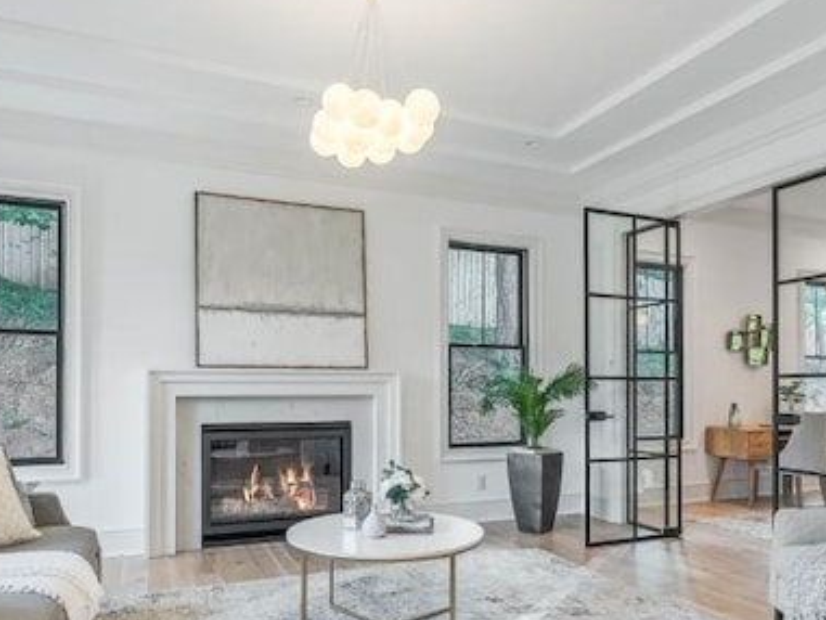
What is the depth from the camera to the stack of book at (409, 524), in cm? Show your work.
Edge pixels: (385, 524), (433, 523)
Physical size across the view ≈ 22.0 cm
Size in pixels = √((433 − 385)² + (524 − 523)²) = 48 px
Focal length ≈ 670 px
Distance = focal length × physical size / size in pixels = 670 × 22.0 / 48 = 307.1 cm
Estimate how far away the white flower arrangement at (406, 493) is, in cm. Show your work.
Edge pixels: (394, 459), (394, 519)
Physical size across the view ≈ 28.1 cm
Size in pixels = 519 − 459 = 60 px
Distance = focal length × physical size / size in pixels = 670 × 28.1 / 60 = 313.8 cm
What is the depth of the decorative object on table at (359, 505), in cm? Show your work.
Edge pixels: (358, 479), (356, 529)
Physical size across the view ≈ 23.1 cm
Size in pixels = √((358 − 356)² + (529 − 479)²) = 50 px
Distance = focal length × physical size / size in pixels = 670 × 23.1 / 50 = 309.5 cm
